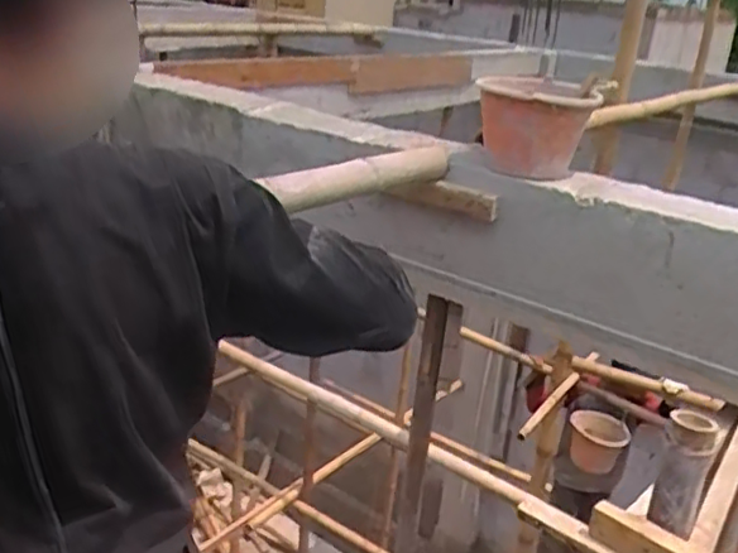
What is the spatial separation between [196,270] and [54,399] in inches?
6.45

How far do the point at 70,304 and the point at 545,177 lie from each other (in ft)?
4.06

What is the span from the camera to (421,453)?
2.07m

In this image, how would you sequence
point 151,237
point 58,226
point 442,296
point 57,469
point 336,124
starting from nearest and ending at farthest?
1. point 58,226
2. point 151,237
3. point 57,469
4. point 442,296
5. point 336,124

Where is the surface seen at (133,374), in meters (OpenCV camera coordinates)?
(-0.210, 0.087, 0.664)

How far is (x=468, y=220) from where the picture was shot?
170.7cm

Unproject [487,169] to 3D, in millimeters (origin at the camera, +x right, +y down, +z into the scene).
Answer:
(263, -238, 1663)

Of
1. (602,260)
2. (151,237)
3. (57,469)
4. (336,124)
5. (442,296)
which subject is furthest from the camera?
(336,124)

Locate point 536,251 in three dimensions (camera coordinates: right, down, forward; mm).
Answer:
(376, -55, 1675)

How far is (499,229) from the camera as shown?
168.5 centimetres

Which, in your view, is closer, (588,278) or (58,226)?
(58,226)

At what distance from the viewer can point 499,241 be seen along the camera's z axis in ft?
5.59

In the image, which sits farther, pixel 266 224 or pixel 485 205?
pixel 485 205

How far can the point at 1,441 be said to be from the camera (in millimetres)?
639

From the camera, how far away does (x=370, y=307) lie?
770 millimetres

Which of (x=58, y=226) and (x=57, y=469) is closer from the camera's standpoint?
(x=58, y=226)

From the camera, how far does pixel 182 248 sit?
2.085ft

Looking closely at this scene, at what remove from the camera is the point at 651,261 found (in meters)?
1.50

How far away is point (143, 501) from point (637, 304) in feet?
3.75

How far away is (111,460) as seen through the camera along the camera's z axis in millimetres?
690

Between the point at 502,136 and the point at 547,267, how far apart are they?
0.32 m

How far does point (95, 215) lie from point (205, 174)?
106 mm

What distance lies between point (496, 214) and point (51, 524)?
3.953 ft
